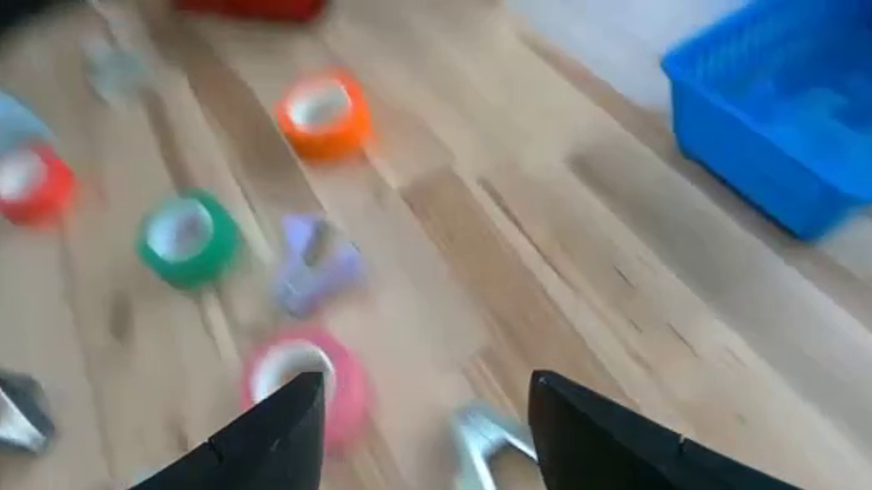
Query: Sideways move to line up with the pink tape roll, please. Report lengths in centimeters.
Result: 5.4 cm left
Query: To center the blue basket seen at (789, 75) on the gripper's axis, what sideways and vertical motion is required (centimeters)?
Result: 22.0 cm right / 6.9 cm up
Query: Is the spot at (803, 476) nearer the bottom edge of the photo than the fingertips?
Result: yes
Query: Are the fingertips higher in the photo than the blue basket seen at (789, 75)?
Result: no
